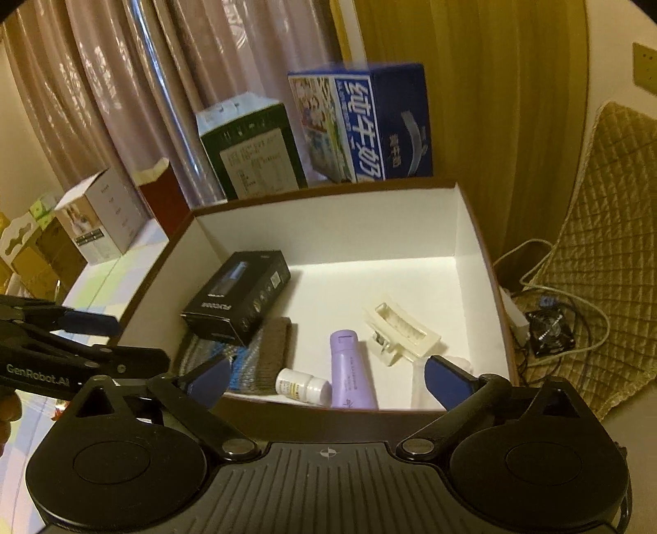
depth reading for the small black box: 30.9 centimeters.
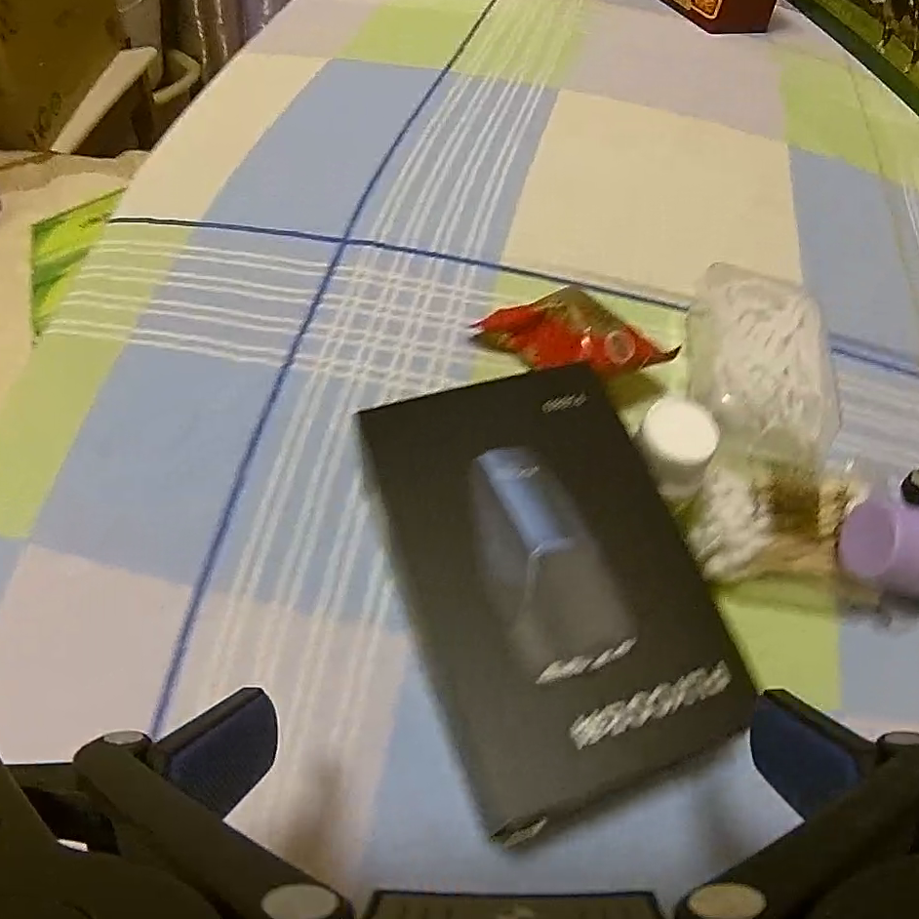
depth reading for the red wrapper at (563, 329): 26.2 centimeters.
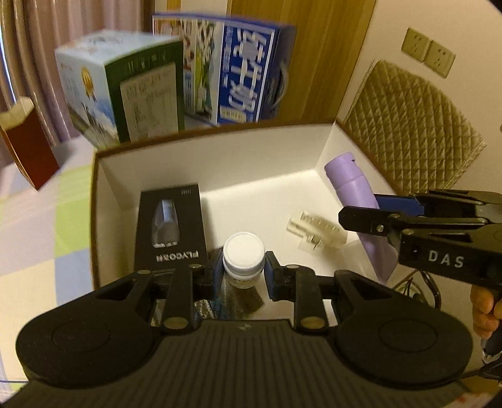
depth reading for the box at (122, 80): 23.2 centimeters.
